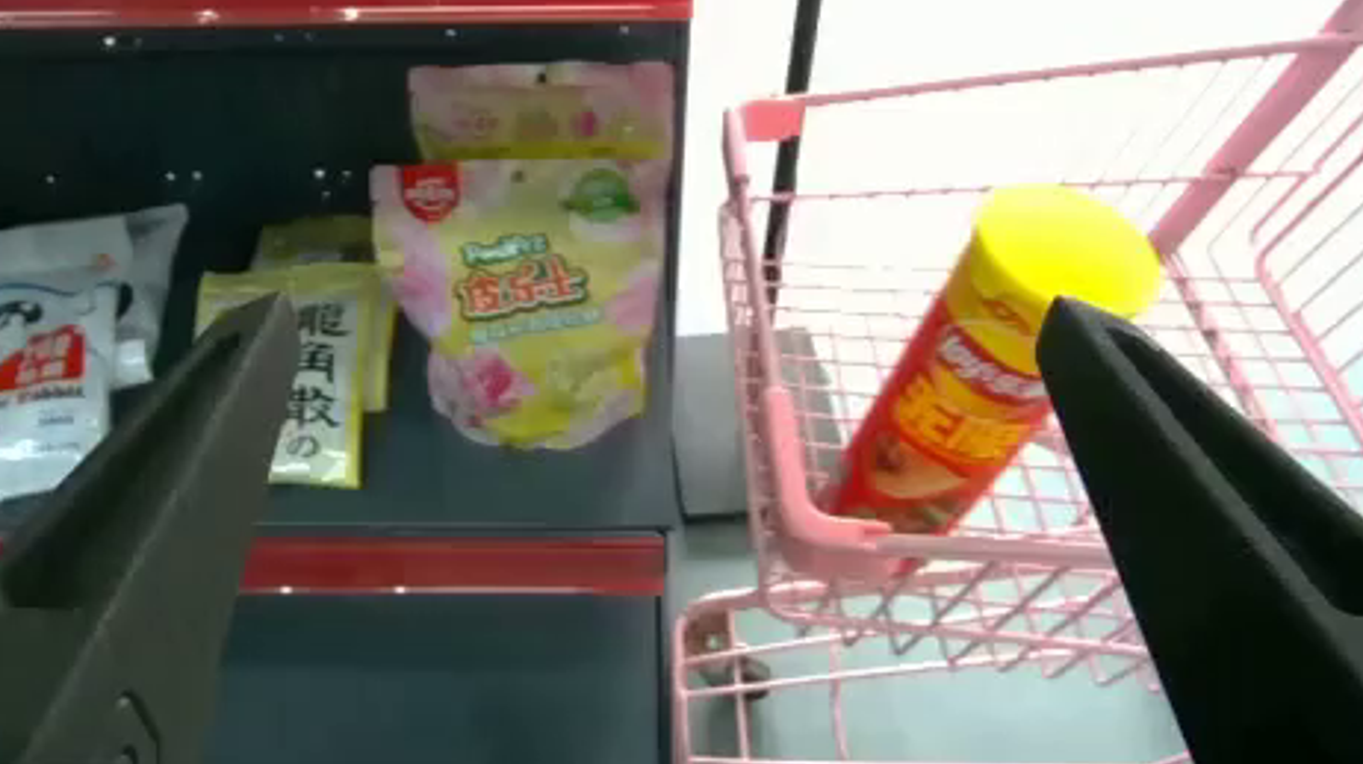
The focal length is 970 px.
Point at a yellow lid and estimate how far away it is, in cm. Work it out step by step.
Pixel: (1060, 246)
Edges: (975, 258), (1157, 258)
Size in pixels = 1157 − 975 = 182 px
Physical size ≈ 6.6 cm
Depth = focal length × physical size ÷ size in pixels = 970 × 6.6 ÷ 182 = 35.2 cm
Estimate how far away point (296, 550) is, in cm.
63.6
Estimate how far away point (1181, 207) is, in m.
0.66
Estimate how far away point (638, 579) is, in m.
0.64
